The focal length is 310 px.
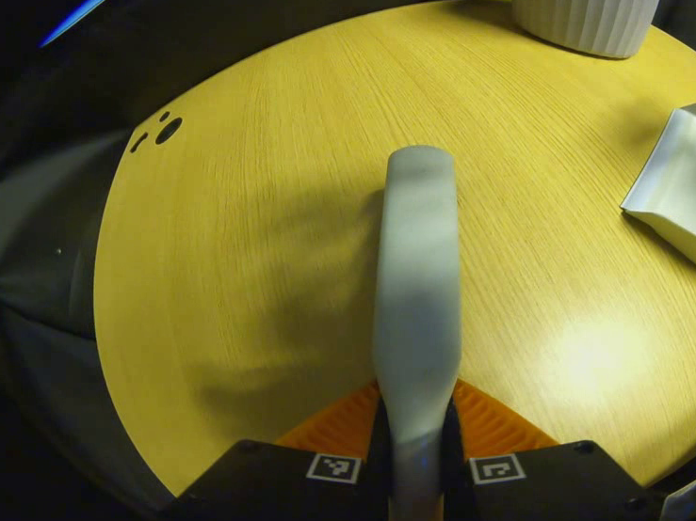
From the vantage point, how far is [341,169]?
18.9cm

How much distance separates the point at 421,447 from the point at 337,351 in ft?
0.252

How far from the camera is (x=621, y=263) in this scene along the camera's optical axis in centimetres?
11.4

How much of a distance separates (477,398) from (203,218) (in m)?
0.227

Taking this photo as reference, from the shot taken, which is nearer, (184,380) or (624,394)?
(624,394)

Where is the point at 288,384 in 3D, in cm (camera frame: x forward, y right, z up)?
(16.0, -3.7, -8.1)

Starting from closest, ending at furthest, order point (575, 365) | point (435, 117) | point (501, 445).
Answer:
point (501, 445)
point (575, 365)
point (435, 117)

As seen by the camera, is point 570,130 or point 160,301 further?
point 160,301

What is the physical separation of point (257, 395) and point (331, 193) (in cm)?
15.1

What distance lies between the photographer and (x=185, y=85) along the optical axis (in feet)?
1.061

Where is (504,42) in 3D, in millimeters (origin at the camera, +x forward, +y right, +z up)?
(184, 133, 236)

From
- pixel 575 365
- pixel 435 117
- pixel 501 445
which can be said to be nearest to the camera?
pixel 501 445

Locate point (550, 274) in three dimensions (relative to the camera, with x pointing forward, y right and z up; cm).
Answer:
(12.9, 10.3, -0.9)

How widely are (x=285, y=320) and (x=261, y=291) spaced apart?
2.7 cm

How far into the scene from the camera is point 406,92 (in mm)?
195

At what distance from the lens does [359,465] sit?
6.8 cm

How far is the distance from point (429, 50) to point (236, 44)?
0.263 meters

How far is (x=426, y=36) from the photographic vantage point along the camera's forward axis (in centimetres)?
21.6

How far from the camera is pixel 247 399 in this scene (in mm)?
166

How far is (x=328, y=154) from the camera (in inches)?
7.73

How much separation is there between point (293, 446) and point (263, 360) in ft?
0.297

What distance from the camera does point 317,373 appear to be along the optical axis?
6.13 inches

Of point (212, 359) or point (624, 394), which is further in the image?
point (212, 359)
